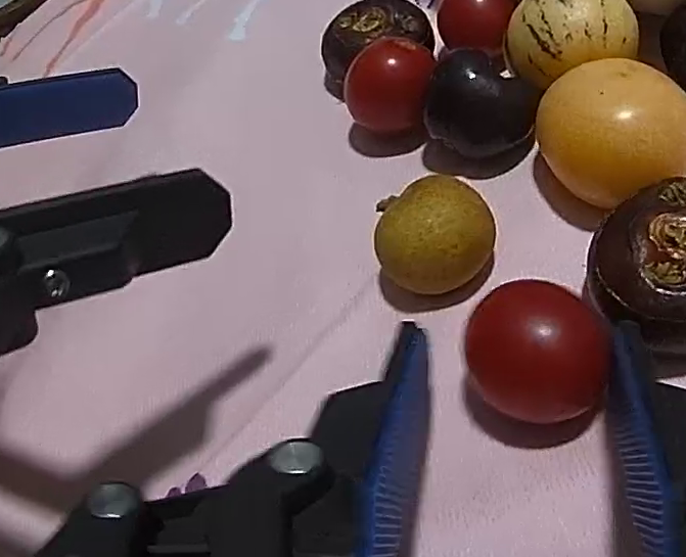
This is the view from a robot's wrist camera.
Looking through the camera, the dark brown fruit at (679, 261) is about 114 millimeters away.
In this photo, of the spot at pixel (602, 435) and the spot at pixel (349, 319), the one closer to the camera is the spot at pixel (602, 435).
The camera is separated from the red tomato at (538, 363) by 110 millimeters.
